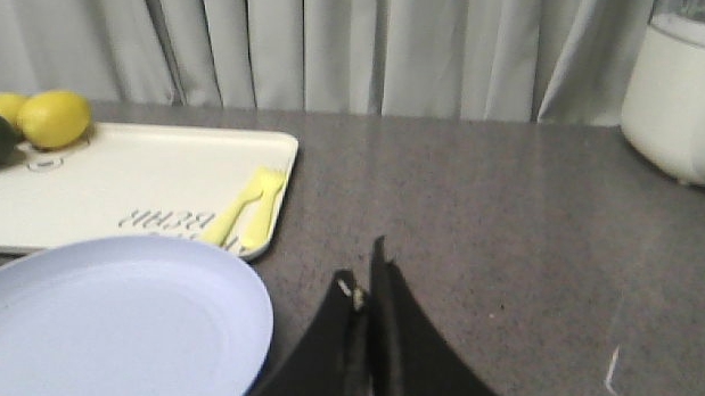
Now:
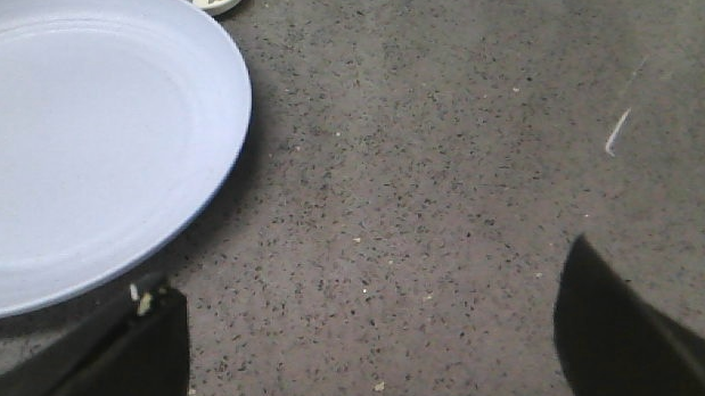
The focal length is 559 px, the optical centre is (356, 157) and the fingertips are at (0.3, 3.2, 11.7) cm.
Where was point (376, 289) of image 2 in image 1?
out of view
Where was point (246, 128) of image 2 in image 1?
[267, 348]
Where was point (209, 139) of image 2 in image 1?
[236, 359]
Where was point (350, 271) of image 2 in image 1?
out of view
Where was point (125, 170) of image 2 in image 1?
[164, 387]
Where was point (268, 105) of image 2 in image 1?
[285, 330]
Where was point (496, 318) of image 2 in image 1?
out of view
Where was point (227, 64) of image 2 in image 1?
[254, 298]
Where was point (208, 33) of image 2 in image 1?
[240, 274]
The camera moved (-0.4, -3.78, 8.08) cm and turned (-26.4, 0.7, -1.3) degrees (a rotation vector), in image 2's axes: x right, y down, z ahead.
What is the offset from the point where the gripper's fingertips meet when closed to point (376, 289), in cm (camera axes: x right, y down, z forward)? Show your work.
Match in image 1: out of view, so can't triangulate
Depth ≈ 27.1 cm
Right of the camera = (x - centre x) * depth / focal length = (376 - 356) * 27.1 / 559 = 1.0 cm
Down from the camera = (y - centre y) * depth / focal length = (289 - 157) * 27.1 / 559 = 6.4 cm
From the fingertips = (right, down, depth) - fingertips = (1.0, 6.4, 27.1) - (0.3, 3.2, 11.7) = (0.7, 3.2, 15.4) cm
Between the fingers? no
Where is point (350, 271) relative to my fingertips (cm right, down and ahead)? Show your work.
Match in image 1: out of view, so can't triangulate
Depth ≈ 27.6 cm
Right of the camera = (x - centre x) * depth / focal length = (350 - 356) * 27.6 / 559 = -0.3 cm
Down from the camera = (y - centre y) * depth / focal length = (271 - 157) * 27.6 / 559 = 5.6 cm
From the fingertips = (right, down, depth) - fingertips = (-0.3, 5.6, 27.6) - (0.3, 3.2, 11.7) = (-0.6, 2.4, 15.9) cm
Between the fingers? no
